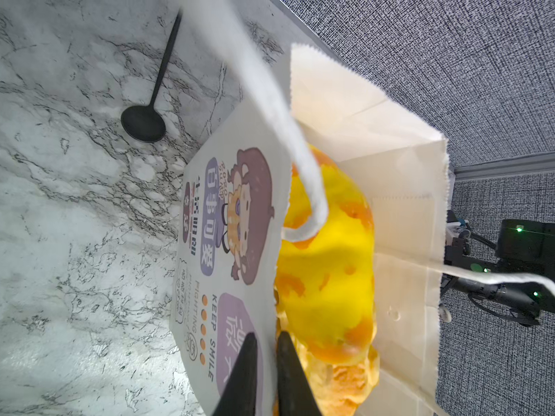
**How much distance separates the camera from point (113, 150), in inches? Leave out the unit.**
10.6

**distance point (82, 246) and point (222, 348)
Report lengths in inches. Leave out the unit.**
9.0

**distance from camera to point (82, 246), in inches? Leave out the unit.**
9.9

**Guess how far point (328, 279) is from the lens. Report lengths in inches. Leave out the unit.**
5.1

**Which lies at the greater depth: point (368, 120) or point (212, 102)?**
point (212, 102)

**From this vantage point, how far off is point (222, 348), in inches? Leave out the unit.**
5.2

